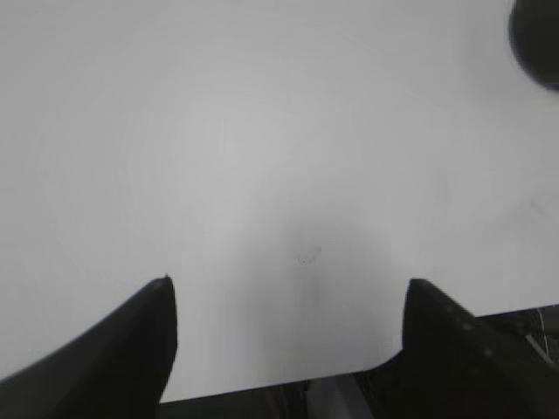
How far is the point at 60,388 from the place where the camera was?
0.07 metres

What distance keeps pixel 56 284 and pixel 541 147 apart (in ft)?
1.02

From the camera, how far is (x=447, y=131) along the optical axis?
0.871 ft

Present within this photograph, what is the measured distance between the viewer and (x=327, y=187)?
26.6 centimetres

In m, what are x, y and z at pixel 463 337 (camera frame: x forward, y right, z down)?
(0.087, 0.036, 0.028)

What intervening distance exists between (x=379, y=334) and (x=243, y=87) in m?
0.17

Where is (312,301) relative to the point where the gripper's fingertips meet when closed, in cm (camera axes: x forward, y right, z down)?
(14.3, 1.6, 3.2)

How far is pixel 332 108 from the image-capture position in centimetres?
26.8

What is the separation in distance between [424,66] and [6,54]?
10.38 inches

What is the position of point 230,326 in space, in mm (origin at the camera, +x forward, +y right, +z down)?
(264, -32, 79)

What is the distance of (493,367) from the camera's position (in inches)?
2.99

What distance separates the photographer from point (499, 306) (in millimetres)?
261

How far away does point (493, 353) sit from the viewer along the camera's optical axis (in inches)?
3.18

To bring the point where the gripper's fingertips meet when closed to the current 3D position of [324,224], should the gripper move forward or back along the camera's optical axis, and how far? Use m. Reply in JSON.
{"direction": "forward", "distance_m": 0.145}

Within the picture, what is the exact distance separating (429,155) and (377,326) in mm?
110

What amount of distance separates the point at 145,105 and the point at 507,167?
0.23 meters

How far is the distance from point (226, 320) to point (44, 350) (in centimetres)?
11.3

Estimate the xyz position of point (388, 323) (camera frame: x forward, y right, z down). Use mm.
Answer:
(262, 64, 77)

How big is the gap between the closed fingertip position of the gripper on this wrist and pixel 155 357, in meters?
0.04

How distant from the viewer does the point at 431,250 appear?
263 mm

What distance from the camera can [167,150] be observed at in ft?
0.88

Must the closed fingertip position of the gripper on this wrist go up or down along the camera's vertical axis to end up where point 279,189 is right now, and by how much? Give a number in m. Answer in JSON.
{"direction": "up", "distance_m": 0.037}
